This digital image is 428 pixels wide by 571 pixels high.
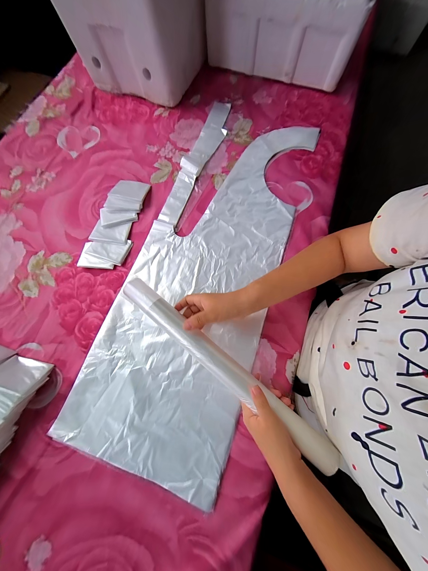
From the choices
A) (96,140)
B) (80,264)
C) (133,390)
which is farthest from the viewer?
(96,140)

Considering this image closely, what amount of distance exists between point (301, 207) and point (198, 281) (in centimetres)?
30.1

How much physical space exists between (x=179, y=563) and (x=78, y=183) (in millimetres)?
774

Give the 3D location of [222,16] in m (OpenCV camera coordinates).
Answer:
(0.023, -0.682, 0.471)

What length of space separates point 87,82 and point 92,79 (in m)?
0.041

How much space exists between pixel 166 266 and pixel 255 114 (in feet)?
1.641

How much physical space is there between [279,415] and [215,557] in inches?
9.40

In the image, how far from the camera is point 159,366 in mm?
357

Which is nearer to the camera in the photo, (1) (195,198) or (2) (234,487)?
(2) (234,487)

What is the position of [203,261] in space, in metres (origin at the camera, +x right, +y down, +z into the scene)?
(-0.023, -0.053, 0.417)

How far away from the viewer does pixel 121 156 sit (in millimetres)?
502

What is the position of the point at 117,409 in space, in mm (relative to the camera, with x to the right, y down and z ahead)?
(-177, 228, 342)

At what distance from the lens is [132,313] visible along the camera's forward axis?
0.387 m

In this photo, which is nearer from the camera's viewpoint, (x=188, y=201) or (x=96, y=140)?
(x=188, y=201)

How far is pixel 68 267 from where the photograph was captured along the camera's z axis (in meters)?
0.425

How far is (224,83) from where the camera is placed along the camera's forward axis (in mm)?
564

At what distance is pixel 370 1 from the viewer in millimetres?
401

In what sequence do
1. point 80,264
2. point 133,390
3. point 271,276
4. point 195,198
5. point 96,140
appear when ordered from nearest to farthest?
point 271,276 → point 133,390 → point 80,264 → point 195,198 → point 96,140

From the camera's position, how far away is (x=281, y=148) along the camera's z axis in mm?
486

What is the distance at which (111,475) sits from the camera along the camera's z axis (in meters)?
0.319

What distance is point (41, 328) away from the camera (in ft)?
1.269

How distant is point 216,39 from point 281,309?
75.2cm

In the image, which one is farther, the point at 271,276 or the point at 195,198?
the point at 195,198
